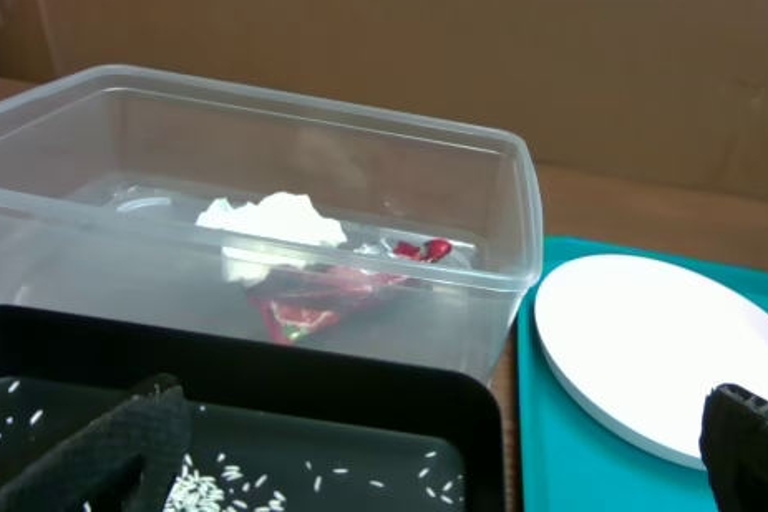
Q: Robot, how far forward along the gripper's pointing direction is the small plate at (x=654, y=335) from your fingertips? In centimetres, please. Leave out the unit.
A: 23.0
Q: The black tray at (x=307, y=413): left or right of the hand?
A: left
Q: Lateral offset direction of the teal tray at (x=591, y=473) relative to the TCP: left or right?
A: right
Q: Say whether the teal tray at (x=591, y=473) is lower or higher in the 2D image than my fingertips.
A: lower
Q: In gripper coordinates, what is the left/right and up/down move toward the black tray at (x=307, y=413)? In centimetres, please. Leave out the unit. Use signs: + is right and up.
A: -7.2, -14.2
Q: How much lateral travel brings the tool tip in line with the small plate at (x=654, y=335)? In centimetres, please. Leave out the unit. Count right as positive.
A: 14.4
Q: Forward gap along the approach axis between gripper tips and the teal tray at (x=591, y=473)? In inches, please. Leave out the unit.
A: 4.7
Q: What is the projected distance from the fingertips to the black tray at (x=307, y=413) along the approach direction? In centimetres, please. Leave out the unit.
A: 13.3
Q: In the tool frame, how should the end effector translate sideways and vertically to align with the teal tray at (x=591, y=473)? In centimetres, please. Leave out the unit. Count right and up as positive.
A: 7.5, -17.1
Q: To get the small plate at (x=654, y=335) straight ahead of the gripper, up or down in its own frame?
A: down
